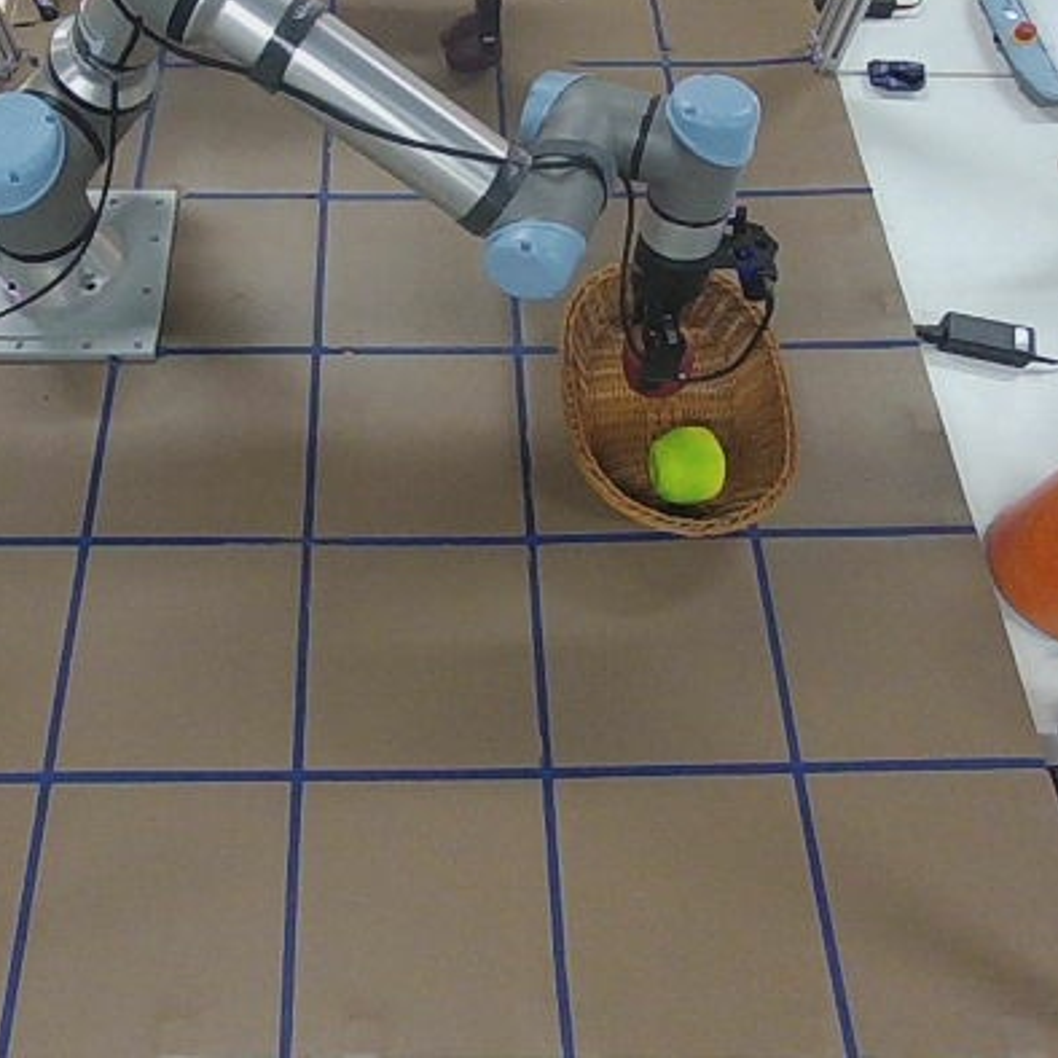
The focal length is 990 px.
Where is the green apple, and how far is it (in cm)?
(688, 463), 100.5 cm
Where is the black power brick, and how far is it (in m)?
(957, 331), 1.264 m
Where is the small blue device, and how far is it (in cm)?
(882, 73), 149.4 cm
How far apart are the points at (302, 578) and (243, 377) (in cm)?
26.1
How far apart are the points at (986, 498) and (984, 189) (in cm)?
49.2
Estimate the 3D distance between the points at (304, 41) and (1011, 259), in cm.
108.2
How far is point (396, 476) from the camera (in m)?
1.103
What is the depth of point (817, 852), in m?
0.909
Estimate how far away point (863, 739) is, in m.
0.958
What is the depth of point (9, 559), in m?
1.056
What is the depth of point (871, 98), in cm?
149.4
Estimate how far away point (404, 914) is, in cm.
88.7
